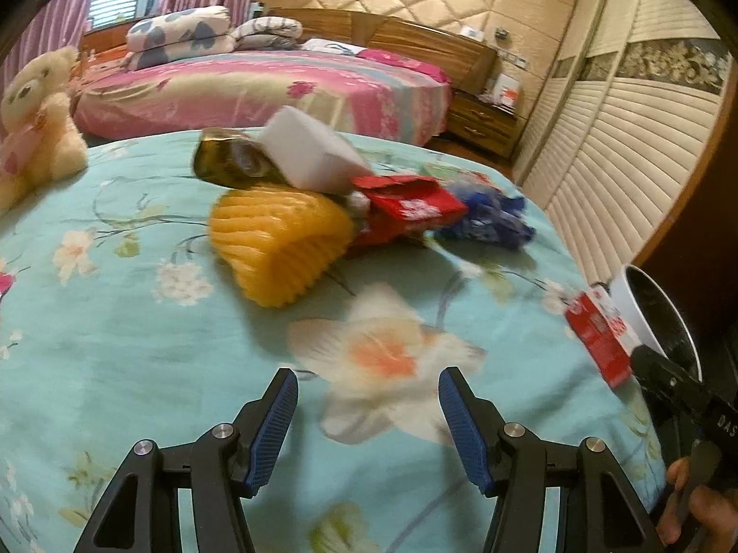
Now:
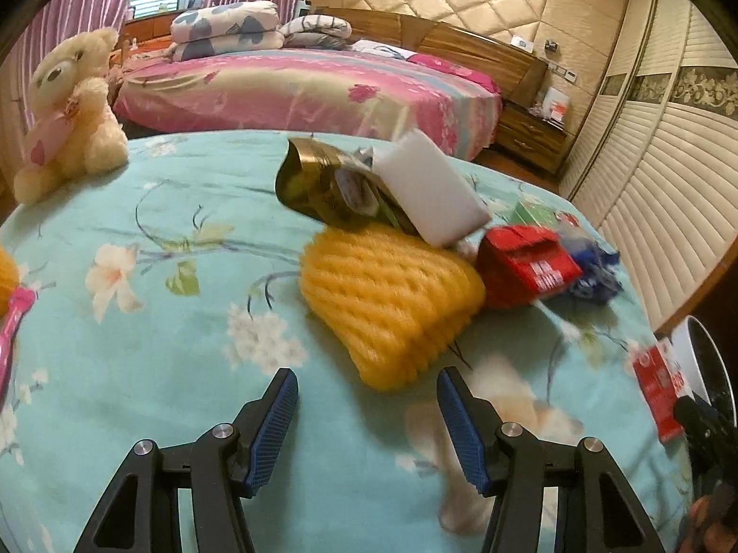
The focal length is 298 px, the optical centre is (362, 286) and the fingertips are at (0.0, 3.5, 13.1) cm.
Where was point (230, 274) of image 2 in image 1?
[162, 239]
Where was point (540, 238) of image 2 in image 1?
[412, 178]
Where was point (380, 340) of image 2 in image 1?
[253, 256]
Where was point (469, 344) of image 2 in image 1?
[354, 276]
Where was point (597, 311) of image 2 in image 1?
[507, 255]
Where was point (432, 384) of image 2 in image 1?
[311, 306]
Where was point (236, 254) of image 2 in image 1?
[168, 224]
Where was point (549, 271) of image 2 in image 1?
[423, 206]
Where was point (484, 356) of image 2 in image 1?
[367, 284]
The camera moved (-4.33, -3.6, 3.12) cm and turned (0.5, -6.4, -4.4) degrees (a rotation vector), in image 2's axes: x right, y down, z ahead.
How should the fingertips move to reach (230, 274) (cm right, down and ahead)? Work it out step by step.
Match in image 1: (162, 239)
Lens distortion: too large to triangulate
Depth by eye ≈ 16.1 cm
Right of the camera ≈ -7.7 cm
Down from the camera ≈ -0.7 cm
Offset = (right, down, depth) - fingertips = (-7.7, -0.7, 16.1) - (0.0, 3.5, 13.1) = (-7.7, -4.2, 3.0) cm
Between the fingers? no
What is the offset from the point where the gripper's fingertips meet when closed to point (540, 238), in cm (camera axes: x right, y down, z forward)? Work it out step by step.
Match in image 1: (412, 178)
Lens distortion: too large to triangulate
Depth by eye ≈ 15.2 cm
Right of the camera ≈ 10.6 cm
Down from the camera ≈ -2.9 cm
Offset = (right, down, depth) - fingertips = (10.6, -2.9, 15.2) - (0.0, 3.5, 13.1) = (10.6, -6.4, 2.1) cm
Between the fingers? no
